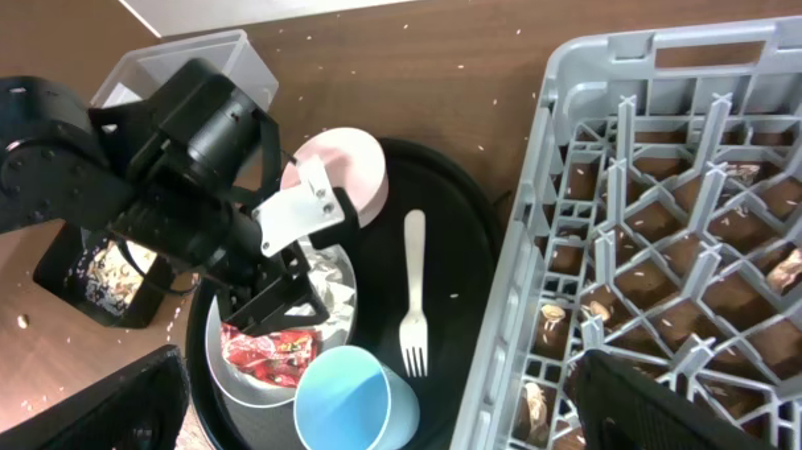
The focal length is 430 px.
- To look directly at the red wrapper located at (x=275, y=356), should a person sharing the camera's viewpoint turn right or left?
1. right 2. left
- 2
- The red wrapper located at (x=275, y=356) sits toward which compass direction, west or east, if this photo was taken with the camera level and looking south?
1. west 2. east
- 2
